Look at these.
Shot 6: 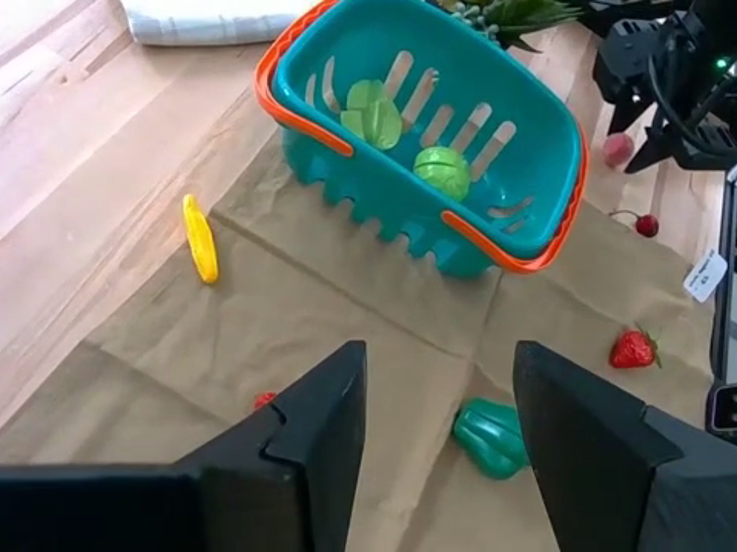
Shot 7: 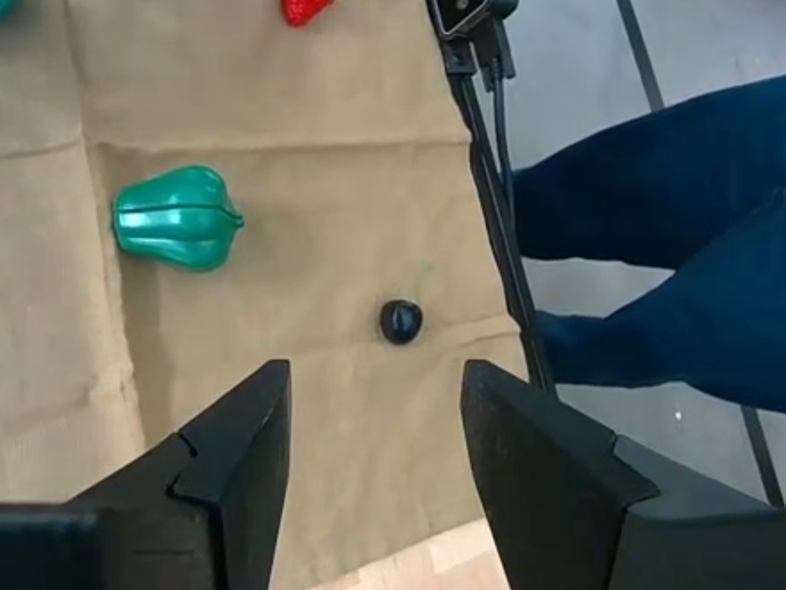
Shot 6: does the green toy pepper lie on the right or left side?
right

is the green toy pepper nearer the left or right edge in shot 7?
left

